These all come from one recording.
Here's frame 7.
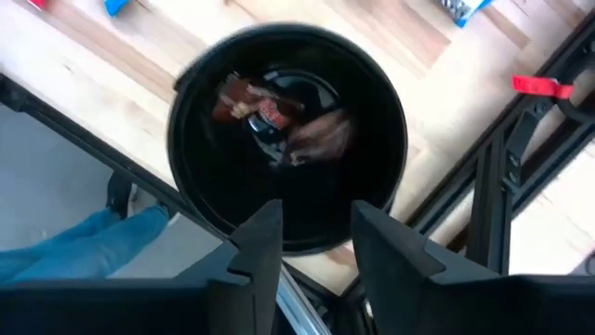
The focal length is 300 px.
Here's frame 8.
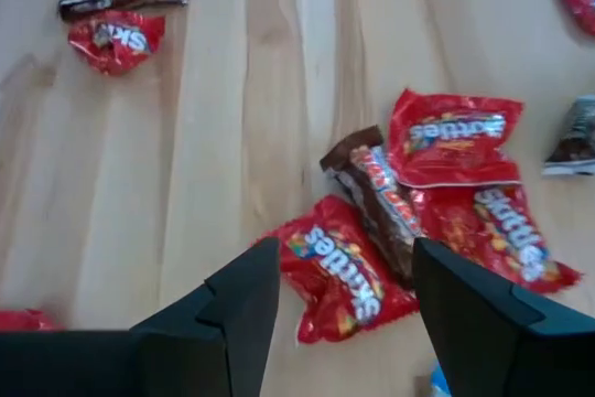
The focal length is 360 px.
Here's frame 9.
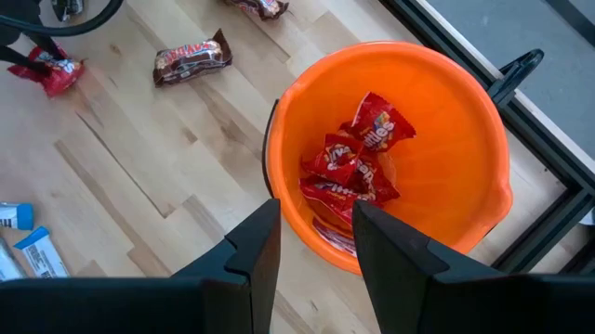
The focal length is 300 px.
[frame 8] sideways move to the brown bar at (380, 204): right by 0.02 m
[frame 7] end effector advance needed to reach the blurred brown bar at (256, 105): 0.12 m
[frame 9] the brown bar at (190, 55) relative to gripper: left by 0.13 m, up by 0.05 m, forward by 0.26 m
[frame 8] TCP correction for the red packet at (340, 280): left by 0.00 m, down by 0.04 m
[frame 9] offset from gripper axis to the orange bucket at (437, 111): right by 0.11 m, up by 0.01 m
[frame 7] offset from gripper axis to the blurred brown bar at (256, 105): left by 0.04 m, up by 0.02 m
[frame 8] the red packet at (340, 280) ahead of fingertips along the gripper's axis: 0.05 m
